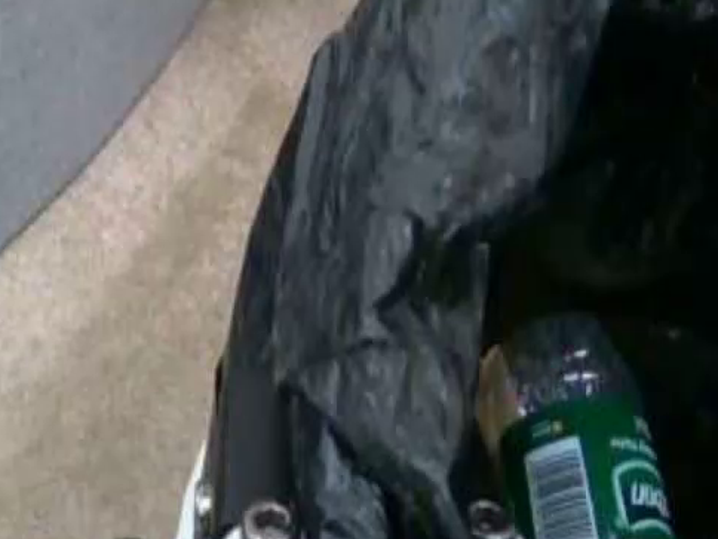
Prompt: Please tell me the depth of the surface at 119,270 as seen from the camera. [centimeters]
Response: The camera is 55 centimeters from the surface at 119,270.

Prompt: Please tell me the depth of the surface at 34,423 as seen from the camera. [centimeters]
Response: The camera is 47 centimeters from the surface at 34,423.

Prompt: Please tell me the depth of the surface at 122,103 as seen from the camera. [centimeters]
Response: The camera is 62 centimeters from the surface at 122,103.

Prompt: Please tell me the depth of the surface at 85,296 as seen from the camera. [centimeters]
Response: The camera is 53 centimeters from the surface at 85,296.

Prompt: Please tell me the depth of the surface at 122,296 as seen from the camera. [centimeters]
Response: The camera is 54 centimeters from the surface at 122,296.

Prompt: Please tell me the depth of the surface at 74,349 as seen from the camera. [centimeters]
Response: The camera is 50 centimeters from the surface at 74,349.

